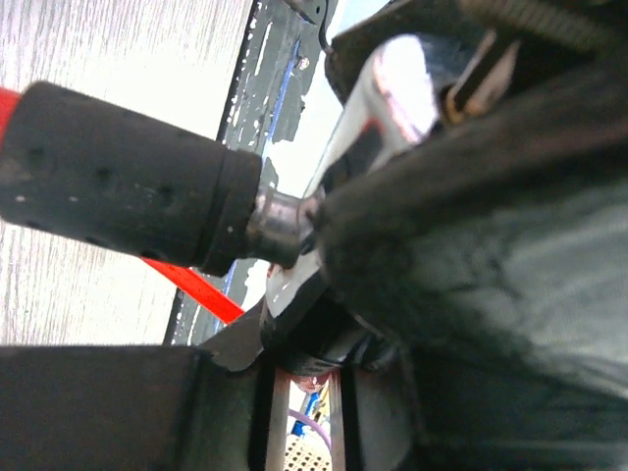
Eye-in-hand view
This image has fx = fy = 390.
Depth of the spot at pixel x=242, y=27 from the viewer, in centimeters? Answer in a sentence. Relative to the camera, the spot at pixel x=242, y=27 sits at a depth of 25.9 cm.
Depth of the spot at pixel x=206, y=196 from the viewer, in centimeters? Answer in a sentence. Relative to the camera, the spot at pixel x=206, y=196 sits at a depth of 6.6 cm.
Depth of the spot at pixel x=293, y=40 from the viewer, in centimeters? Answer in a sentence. Relative to the camera, the spot at pixel x=293, y=40 sits at a depth of 31.4 cm.
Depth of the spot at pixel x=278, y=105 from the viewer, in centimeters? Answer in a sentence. Relative to the camera, the spot at pixel x=278, y=105 sits at a depth of 33.3 cm.
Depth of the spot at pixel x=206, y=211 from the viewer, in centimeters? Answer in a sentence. Relative to the camera, the spot at pixel x=206, y=211 sits at a depth of 6.6 cm.
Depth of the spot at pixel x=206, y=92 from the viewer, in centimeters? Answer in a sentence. Relative to the camera, the spot at pixel x=206, y=92 sits at a depth of 25.3 cm.
